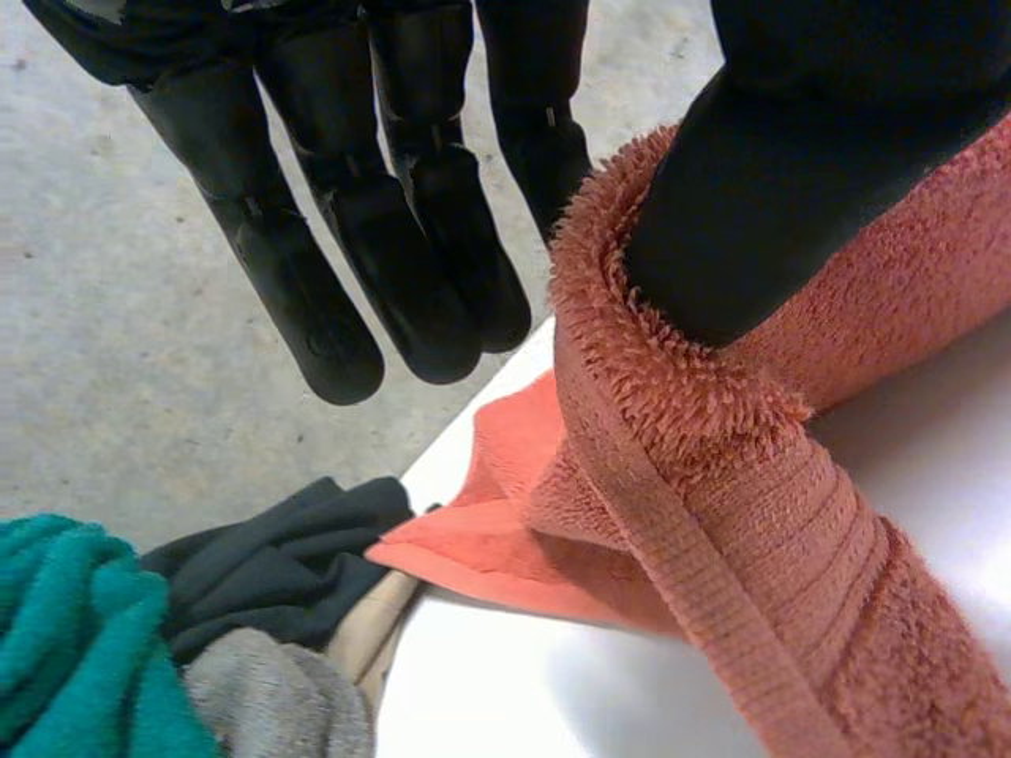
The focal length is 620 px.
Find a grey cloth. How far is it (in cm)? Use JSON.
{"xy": [272, 698], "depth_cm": 26.5}
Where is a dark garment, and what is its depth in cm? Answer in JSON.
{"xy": [281, 572], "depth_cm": 34.8}
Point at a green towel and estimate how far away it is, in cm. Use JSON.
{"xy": [89, 682], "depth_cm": 26.2}
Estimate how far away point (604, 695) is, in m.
0.201
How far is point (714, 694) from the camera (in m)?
0.172
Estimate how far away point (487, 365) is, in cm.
66.4
